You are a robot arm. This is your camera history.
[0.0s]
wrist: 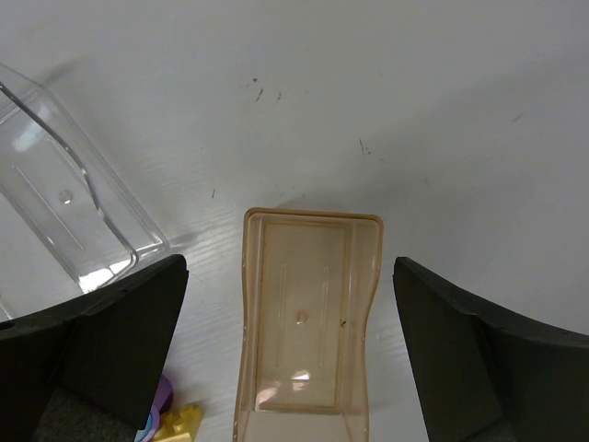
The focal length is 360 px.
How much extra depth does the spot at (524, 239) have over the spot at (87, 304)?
Roughly 7.3 inches.
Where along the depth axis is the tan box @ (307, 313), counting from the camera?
10.7 inches from the camera.
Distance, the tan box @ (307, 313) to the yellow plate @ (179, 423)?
Straight line: 4.5 inches.
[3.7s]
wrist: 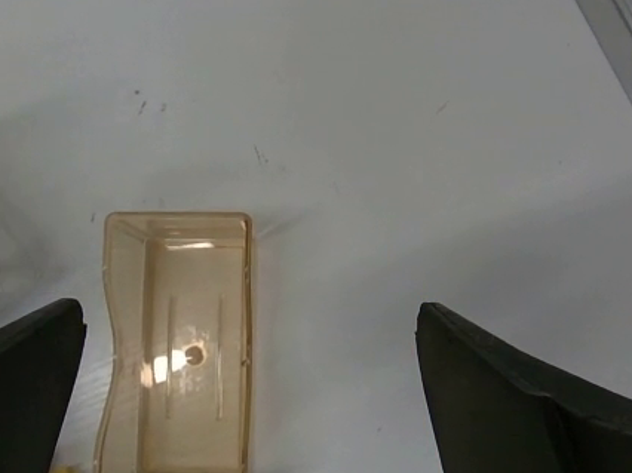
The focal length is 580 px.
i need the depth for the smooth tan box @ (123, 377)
The depth is 13.6 inches.
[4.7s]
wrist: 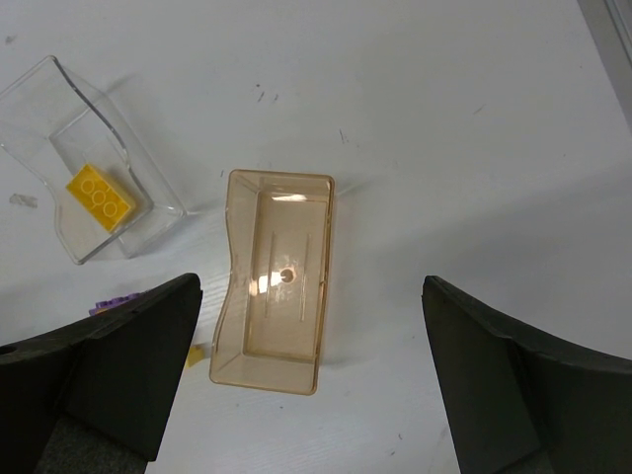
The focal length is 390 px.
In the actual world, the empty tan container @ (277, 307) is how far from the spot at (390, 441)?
It's about 5.9 inches.
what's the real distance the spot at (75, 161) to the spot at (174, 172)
Straight line: 4.1 inches.
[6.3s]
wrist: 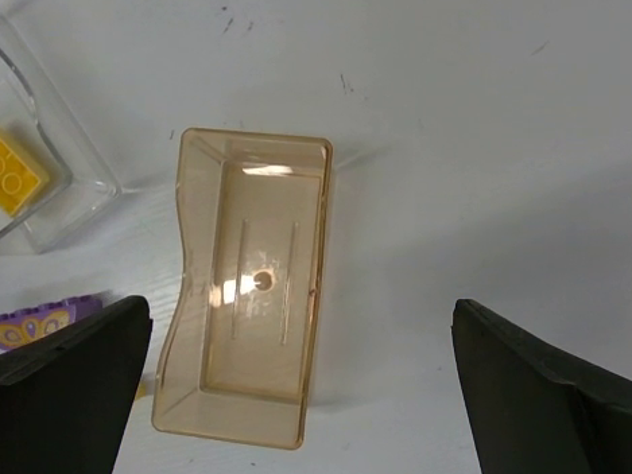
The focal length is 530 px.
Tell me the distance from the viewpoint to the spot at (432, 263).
It's 12.9 inches away.
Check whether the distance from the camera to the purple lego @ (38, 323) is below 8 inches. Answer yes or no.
no
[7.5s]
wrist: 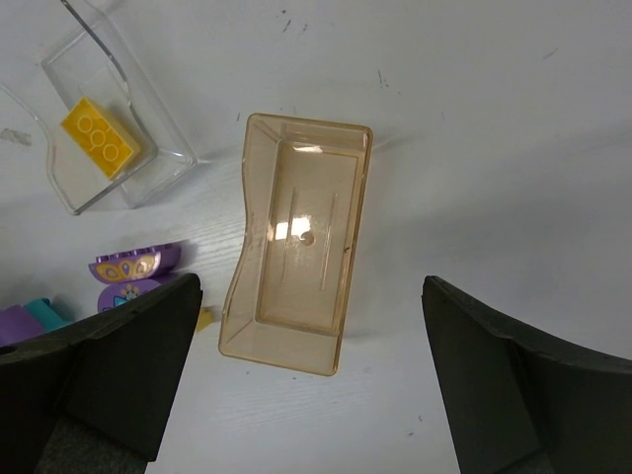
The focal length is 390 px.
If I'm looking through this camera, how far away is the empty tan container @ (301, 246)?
Around 12.2 inches.
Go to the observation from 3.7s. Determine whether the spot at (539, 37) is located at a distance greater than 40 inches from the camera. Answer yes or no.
no
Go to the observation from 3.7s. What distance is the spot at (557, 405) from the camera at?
The spot at (557, 405) sits about 3.3 inches away.
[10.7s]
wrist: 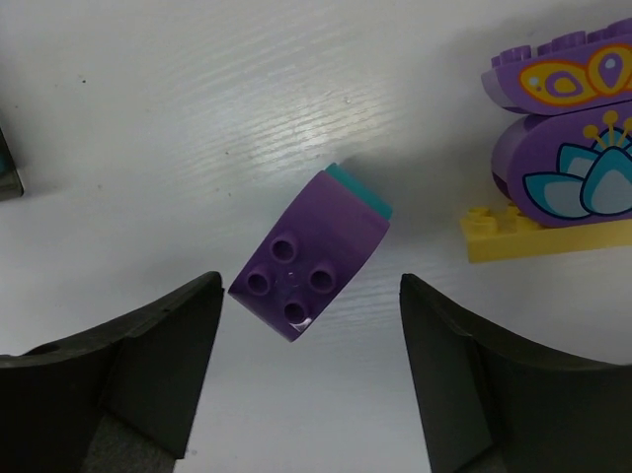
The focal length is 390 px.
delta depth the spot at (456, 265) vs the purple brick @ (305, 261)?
My estimate is 1.9 inches.
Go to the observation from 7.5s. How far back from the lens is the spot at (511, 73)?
Approximately 11.2 inches.
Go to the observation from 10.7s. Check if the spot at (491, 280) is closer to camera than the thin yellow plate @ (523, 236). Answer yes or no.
no
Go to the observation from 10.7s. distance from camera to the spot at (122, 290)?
8.9 inches from the camera.
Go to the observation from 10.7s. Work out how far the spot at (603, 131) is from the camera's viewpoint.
Approximately 4.8 inches.
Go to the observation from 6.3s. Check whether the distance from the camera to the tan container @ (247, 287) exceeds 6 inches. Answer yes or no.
yes
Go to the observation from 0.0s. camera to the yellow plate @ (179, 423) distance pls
That's 9.7 inches.
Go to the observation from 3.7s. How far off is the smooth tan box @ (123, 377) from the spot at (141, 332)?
Around 1.2 inches.
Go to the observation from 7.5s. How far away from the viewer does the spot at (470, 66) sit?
It's about 11.3 inches away.
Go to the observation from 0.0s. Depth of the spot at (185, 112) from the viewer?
About 10.4 inches.
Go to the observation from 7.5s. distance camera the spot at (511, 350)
Around 3.1 inches.
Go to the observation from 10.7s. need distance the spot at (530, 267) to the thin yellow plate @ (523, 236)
That's roughly 1.6 inches.
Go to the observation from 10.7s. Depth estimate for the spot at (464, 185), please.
Maybe 6.5 inches.
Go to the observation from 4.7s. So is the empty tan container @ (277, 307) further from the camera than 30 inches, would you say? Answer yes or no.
no
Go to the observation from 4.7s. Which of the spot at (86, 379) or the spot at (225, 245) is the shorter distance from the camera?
That's the spot at (86, 379).
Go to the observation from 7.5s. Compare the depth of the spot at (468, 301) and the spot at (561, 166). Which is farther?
It's the spot at (561, 166).
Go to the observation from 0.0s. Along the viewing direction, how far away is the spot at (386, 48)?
I'd estimate 10.6 inches.
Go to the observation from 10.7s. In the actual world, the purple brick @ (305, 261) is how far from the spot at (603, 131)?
I get 4.1 inches.
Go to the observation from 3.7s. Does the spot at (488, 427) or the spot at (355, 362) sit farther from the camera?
It's the spot at (355, 362).
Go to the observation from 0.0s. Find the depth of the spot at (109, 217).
Its depth is about 10.4 inches.
